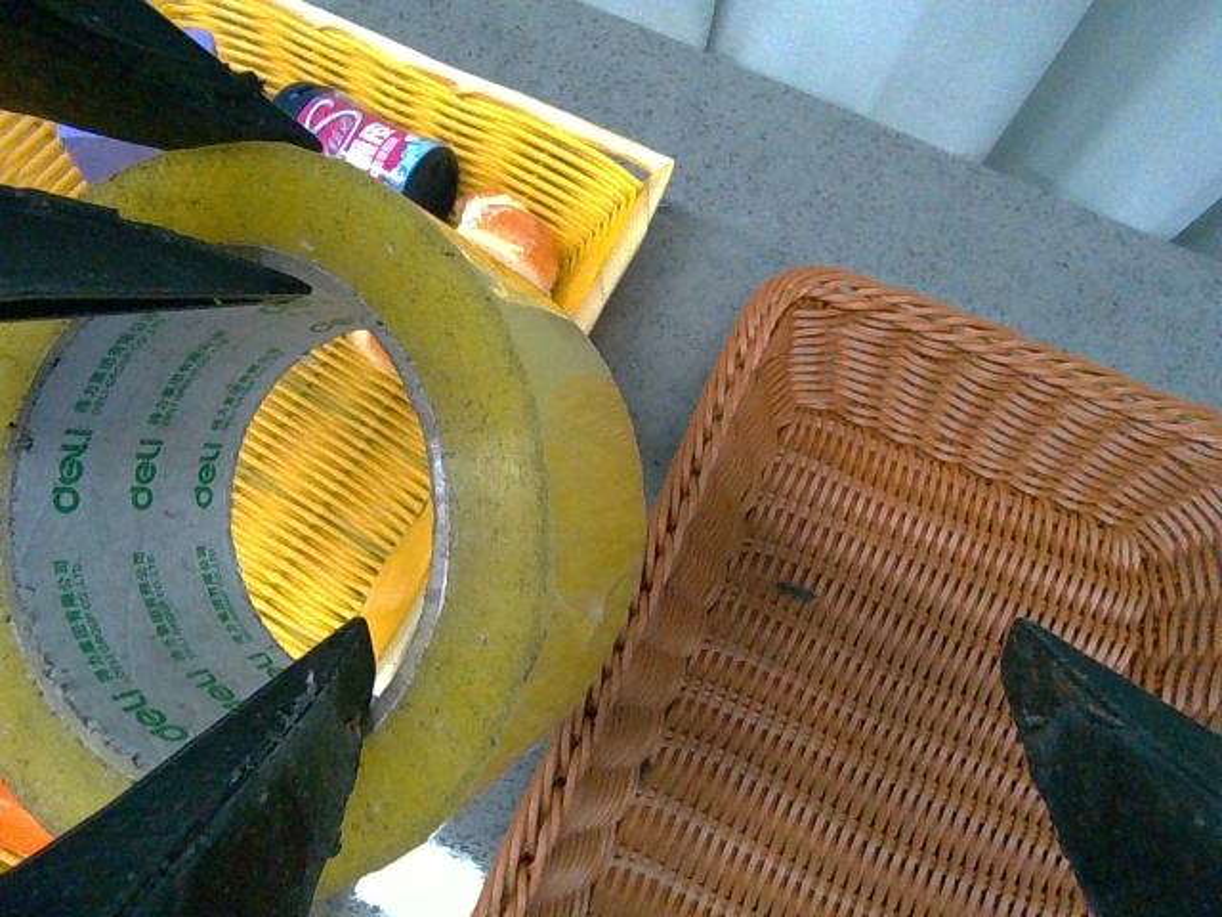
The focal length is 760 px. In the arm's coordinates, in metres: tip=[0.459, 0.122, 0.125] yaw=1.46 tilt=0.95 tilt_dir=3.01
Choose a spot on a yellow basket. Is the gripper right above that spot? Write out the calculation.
Yellow basket: at (587, 180)
Spot straight below the gripper: (615, 739)
Error right in the picture ~ -0.017 m
Error up in the picture ~ 0.233 m
Picture right, in the arm's axes = (cos(yaw), sin(yaw)) = (cos(1.46), sin(1.46)) = (0.111, 0.994)
Picture up, in the arm's axes = (-sin(yaw), cos(yaw)) = (-0.994, 0.111)
Move = error right * picture right + error up * picture up = -0.017 * (0.111, 0.994) + 0.233 * (-0.994, 0.111) = (-0.233, 0.009) m
Target = tip + move = (0.459, 0.122) + (-0.233, 0.009) = (0.226, 0.131) m
Length of the move = sqrt((-0.233)**2 + 0.009**2) = 0.233 m
Lined up (within 0.02 m)? 0.233 >= 0.02, so no
